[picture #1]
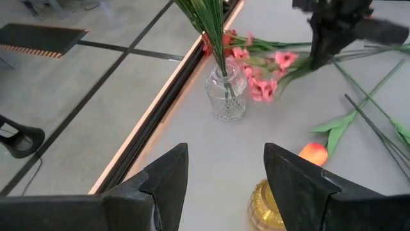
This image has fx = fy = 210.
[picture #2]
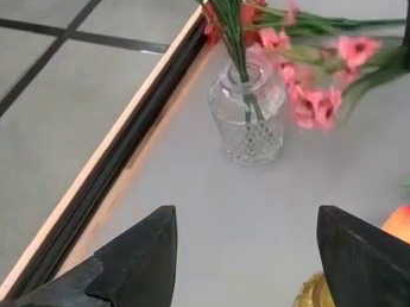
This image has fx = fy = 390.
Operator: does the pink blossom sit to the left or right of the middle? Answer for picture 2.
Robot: Right.
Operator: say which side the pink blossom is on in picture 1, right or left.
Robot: Right.
